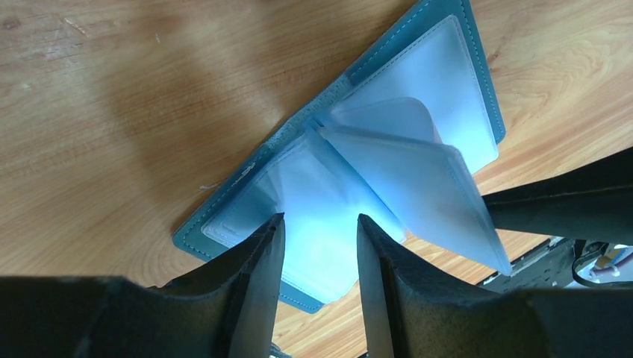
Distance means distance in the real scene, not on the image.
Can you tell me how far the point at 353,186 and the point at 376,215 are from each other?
0.027m

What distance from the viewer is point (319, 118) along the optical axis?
0.137 metres

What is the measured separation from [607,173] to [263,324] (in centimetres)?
10.7

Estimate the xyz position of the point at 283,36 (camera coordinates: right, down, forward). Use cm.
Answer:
(-1.4, -5.3, 11.8)

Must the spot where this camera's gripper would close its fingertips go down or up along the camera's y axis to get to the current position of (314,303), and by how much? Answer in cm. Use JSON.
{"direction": "down", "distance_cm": 5.5}

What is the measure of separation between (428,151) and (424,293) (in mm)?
49

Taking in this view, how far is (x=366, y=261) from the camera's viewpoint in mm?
116

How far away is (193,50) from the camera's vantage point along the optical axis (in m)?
0.107

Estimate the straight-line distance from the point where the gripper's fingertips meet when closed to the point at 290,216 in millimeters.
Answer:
14

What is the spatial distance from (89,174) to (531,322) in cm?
13.0

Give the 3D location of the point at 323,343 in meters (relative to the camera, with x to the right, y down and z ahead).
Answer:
(0.001, 0.114, 0.227)

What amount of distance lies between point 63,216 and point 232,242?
0.207 feet

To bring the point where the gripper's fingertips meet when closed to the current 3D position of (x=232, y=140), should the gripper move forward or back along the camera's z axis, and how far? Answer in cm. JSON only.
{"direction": "back", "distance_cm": 2.1}

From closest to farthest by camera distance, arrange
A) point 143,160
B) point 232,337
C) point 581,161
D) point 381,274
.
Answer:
1. point 232,337
2. point 381,274
3. point 143,160
4. point 581,161

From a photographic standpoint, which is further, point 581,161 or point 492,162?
point 581,161

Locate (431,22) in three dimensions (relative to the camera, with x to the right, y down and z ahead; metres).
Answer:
(0.047, -0.069, 0.138)

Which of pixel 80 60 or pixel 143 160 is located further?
pixel 143 160

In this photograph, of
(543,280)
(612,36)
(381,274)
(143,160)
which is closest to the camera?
(381,274)

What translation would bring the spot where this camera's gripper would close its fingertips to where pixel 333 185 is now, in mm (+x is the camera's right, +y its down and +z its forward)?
(7, -16, 5)

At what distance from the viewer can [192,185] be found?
0.129 m

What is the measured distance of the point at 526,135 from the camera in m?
0.216

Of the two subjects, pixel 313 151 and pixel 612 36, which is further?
pixel 612 36

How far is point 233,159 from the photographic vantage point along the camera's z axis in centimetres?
13.2

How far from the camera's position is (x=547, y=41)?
18.1 cm

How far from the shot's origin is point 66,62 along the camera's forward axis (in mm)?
94

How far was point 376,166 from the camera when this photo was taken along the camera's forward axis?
13.4 centimetres

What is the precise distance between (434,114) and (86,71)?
0.143 metres
